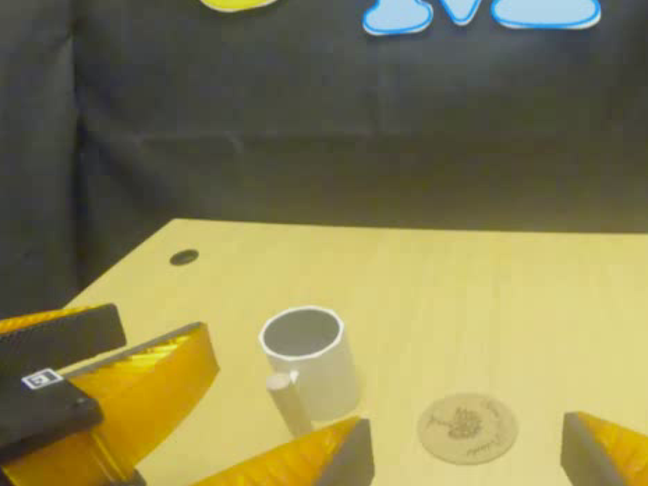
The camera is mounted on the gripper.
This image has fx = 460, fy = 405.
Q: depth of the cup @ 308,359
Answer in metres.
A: It's about 0.360 metres away.
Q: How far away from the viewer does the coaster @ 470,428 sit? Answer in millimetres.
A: It's about 351 millimetres away.
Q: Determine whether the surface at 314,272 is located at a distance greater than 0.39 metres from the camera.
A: yes
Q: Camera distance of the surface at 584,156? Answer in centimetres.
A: Maybe 56.1 centimetres.
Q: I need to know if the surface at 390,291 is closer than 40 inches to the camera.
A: yes
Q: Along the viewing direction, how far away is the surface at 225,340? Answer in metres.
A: I'd say 0.542 metres.
